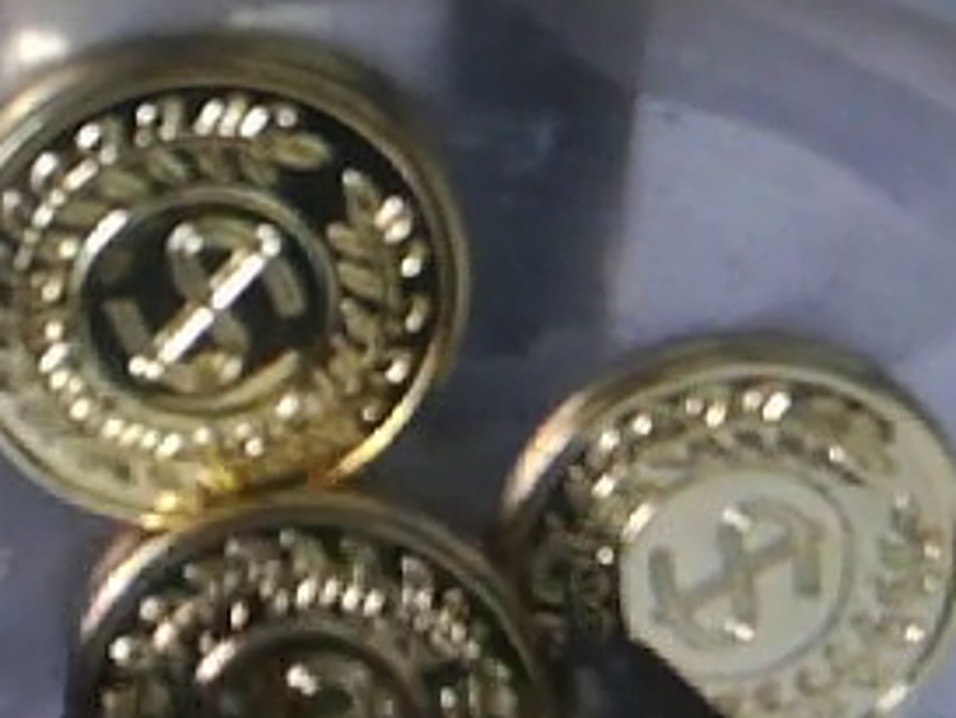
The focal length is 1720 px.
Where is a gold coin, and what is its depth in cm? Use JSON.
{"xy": [208, 274], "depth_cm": 11.3}
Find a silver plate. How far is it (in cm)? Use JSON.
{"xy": [723, 96], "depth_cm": 11.3}
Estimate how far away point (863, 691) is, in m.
0.129
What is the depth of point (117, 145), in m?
0.110
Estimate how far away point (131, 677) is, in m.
0.119
